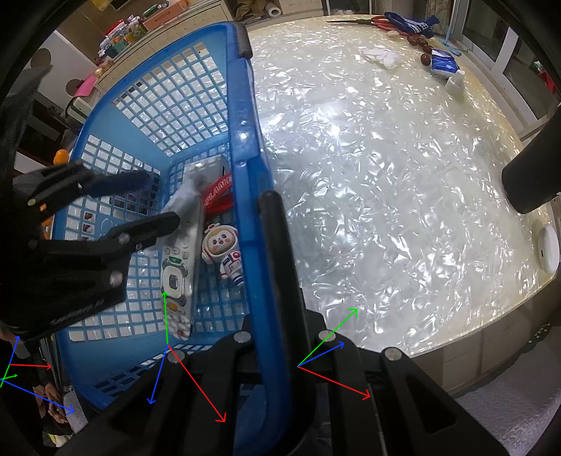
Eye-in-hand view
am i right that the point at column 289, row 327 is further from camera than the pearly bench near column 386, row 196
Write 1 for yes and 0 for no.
0
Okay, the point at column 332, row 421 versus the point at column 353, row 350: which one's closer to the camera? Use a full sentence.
In this photo, of the point at column 332, row 421 and the point at column 353, row 350, the one closer to the camera is the point at column 332, row 421.
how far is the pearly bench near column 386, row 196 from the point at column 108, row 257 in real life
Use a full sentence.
The distance of the point at column 108, row 257 from the pearly bench near column 386, row 196 is about 0.22 metres.
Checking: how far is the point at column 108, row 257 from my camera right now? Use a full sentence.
Along the camera's viewing axis, the point at column 108, row 257 is 0.09 metres out.
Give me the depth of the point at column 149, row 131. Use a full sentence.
The point at column 149, row 131 is at a depth of 0.20 metres.
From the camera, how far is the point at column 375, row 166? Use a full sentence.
Along the camera's viewing axis, the point at column 375, row 166 is 0.19 metres out.
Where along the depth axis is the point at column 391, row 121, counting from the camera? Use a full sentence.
The z-distance from the camera to the point at column 391, row 121 is 0.20 metres.
